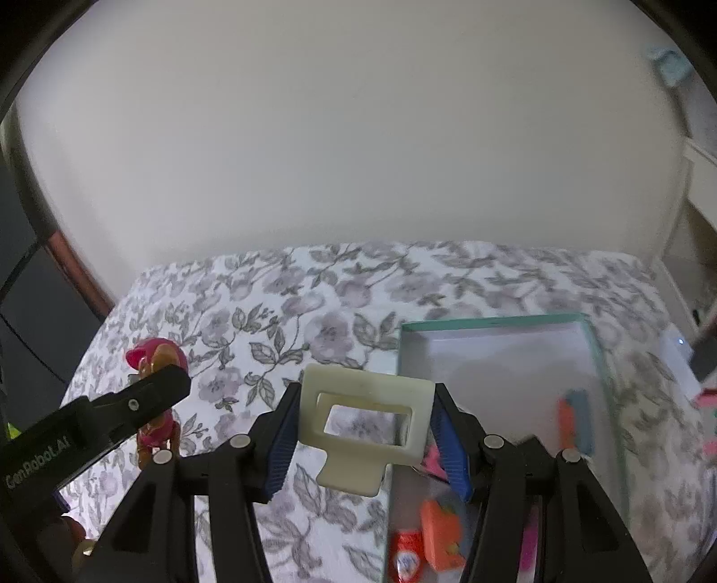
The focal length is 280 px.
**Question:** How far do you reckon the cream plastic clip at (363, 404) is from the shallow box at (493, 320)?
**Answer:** around 23.5 cm

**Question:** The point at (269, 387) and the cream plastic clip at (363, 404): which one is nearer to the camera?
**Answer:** the cream plastic clip at (363, 404)

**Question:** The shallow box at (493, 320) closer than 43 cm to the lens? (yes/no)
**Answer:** yes

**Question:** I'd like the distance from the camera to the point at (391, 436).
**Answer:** around 25.3 cm

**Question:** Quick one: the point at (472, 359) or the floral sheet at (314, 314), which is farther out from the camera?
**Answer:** the floral sheet at (314, 314)

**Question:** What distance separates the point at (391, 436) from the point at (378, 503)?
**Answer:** around 6.9 cm

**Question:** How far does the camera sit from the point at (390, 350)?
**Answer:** around 31.8 cm

